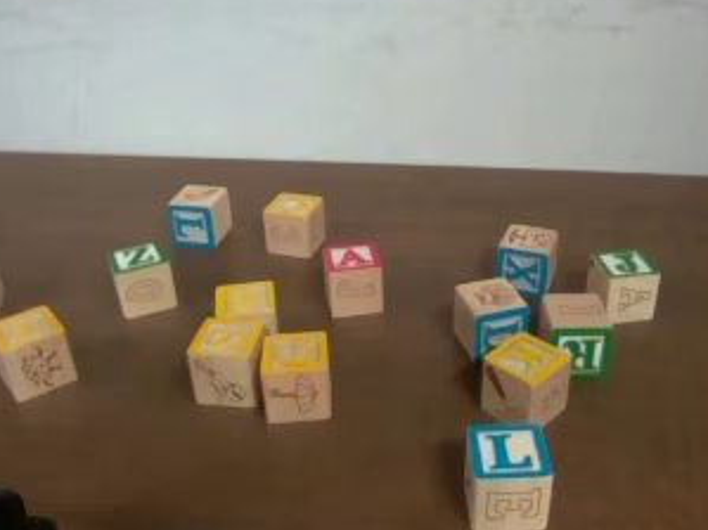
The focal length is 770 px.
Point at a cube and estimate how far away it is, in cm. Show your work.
Location: (292, 365)
Opposite edges: (293, 335), (298, 420)
Size in pixels = √((298 − 293)² + (420 − 335)²) = 85 px
Real size ≈ 4.0 cm
Depth = focal length × real size / size in pixels = 770 × 4.0 / 85 = 36.2 cm
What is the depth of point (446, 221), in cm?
54.8
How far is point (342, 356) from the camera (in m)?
0.411
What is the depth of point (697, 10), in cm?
55.2
